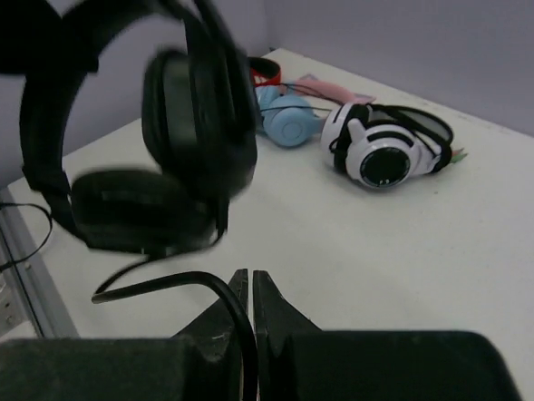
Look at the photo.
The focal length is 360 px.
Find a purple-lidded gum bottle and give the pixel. Not in the image.
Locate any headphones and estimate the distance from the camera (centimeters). x=199, y=99, 18.5 cm
